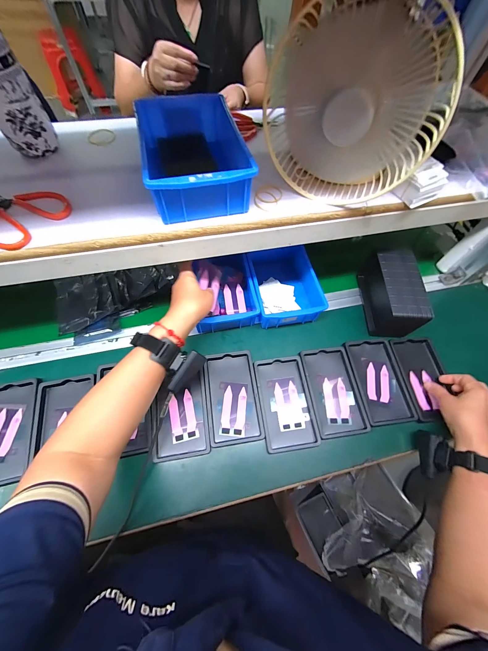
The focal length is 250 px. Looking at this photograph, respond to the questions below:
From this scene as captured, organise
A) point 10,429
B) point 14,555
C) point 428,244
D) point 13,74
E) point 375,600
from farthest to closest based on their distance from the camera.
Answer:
point 428,244
point 375,600
point 10,429
point 13,74
point 14,555

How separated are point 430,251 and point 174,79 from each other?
0.742 meters

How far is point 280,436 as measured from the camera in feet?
1.397

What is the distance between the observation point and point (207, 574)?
9.31 inches

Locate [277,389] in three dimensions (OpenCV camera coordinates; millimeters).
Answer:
(64, 121, 463)

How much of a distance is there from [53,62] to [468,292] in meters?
2.953

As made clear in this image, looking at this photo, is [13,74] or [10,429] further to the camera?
[10,429]

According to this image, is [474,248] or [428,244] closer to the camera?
[474,248]

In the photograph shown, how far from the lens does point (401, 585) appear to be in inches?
20.56

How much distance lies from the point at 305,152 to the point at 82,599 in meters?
0.530

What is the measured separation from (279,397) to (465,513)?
292mm

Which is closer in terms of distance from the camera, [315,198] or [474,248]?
[315,198]

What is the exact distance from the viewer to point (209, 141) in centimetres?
40.5

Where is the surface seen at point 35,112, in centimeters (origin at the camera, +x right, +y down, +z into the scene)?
(-29.0, -29.7, 34.3)

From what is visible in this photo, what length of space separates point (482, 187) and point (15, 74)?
663 millimetres

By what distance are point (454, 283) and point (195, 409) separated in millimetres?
663

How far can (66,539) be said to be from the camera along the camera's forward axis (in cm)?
20.5

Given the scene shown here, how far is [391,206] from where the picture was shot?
377 millimetres

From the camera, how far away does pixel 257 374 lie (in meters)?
0.467

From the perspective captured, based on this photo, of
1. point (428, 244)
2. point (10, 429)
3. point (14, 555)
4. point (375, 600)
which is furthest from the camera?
point (428, 244)

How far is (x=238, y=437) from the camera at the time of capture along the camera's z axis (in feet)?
1.376

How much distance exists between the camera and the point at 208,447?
41.0cm

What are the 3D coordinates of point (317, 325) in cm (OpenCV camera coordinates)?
(16.0, 0.0, 53.6)
